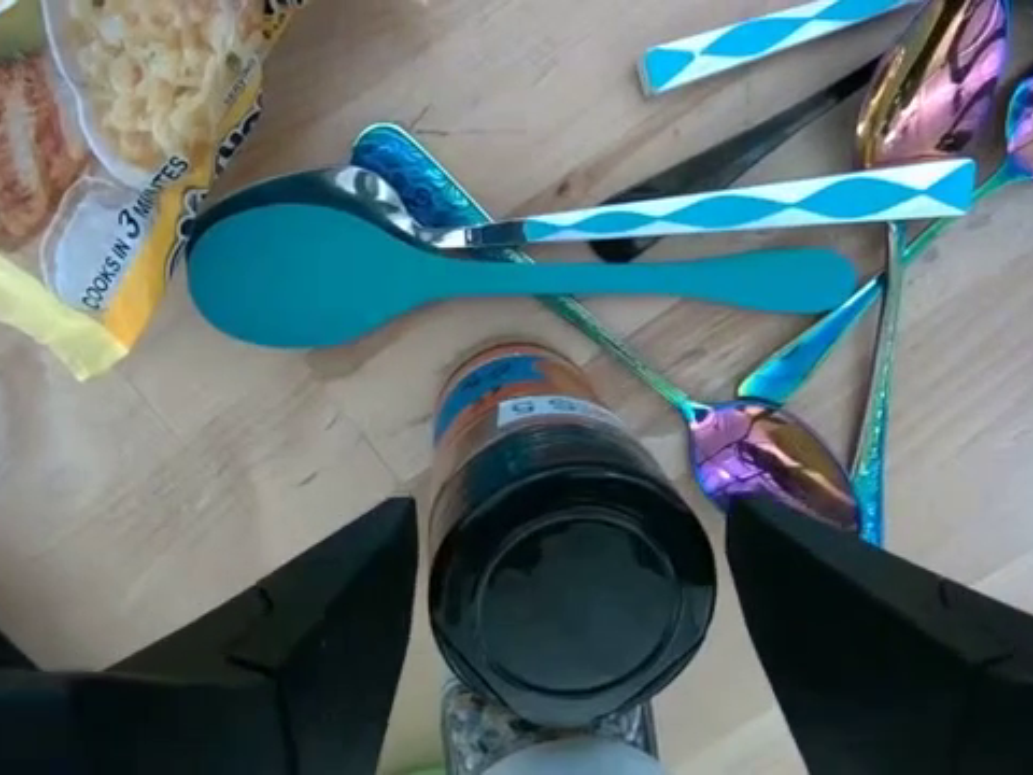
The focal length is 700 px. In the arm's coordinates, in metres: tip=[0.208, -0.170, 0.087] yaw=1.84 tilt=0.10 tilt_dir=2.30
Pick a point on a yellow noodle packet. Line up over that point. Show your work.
Yellow noodle packet: pixel (13, 149)
Going straight down, the gripper lands at: (567, 516)
Error right in the image ≈ -0.101 m
Error up in the image ≈ 0.057 m
Image right, in the arm's axes = (cos(yaw), sin(yaw)) = (cos(1.84), sin(1.84)) = (-0.266, 0.964)
Image up, in the arm's axes = (-sin(yaw), cos(yaw)) = (-0.964, -0.266)
Move = error right × image right + error up × image up = -0.101 × (-0.266, 0.964) + 0.057 × (-0.964, -0.266) = (-0.028, -0.113) m
New position = tip + move = (0.208, -0.170) + (-0.028, -0.113) = (0.180, -0.283) m
Distance to move = √((-0.028)² + (-0.113)²) = 0.116 m
Lined up to begin with (within 0.02 m)? 0.116 ≥ 0.02, so no
